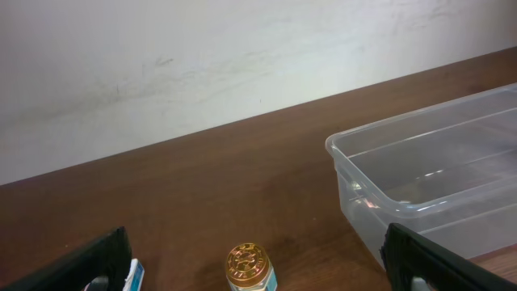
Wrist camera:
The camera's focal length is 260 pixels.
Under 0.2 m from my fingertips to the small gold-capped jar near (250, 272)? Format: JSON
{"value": true}
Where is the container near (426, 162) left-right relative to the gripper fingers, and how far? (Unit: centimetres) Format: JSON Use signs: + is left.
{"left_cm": -21.6}
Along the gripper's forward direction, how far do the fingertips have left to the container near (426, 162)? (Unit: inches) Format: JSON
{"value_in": 8.8}
